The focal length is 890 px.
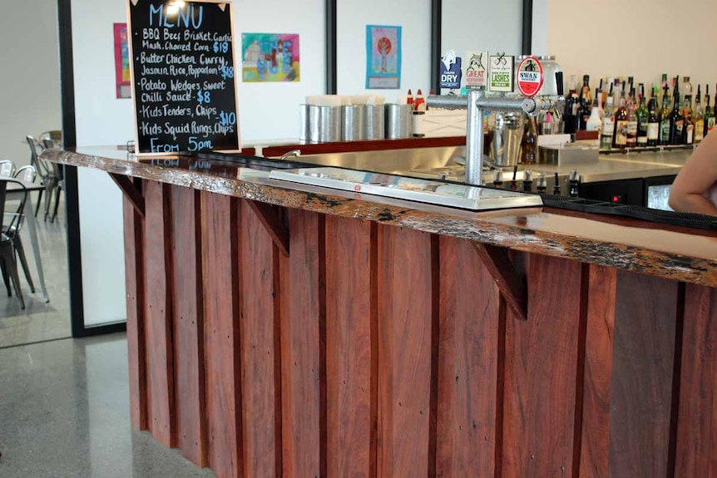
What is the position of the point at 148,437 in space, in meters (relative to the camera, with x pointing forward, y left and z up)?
(3.79, 0.89, -0.85)

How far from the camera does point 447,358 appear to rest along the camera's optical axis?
7.68 feet

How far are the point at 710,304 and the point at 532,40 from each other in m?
5.18

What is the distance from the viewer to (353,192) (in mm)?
2270

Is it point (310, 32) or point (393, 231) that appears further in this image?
point (310, 32)

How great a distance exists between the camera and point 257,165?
3018 mm

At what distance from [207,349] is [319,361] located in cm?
76

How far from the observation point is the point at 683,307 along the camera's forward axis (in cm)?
179

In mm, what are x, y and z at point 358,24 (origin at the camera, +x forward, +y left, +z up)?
(5840, -3, 1407)

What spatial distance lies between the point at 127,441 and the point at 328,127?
183 centimetres

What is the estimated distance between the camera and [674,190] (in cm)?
298

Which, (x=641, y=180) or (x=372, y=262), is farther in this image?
(x=641, y=180)

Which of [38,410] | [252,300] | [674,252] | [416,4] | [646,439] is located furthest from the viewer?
[416,4]

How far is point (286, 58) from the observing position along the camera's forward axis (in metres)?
5.60

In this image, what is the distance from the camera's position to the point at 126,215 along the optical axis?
3.74 m

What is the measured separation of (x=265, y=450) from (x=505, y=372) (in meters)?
1.18

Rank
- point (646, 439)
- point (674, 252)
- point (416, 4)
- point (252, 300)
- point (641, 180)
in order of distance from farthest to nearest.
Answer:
1. point (416, 4)
2. point (641, 180)
3. point (252, 300)
4. point (646, 439)
5. point (674, 252)

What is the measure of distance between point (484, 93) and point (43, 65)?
3294 mm

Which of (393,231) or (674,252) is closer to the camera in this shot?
(674,252)

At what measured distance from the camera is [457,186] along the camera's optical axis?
7.45 ft

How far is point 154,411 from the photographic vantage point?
12.3 feet

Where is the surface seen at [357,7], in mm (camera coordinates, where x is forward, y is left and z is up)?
(5820, 8, 1516)

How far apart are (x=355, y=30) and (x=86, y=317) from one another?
2492 millimetres
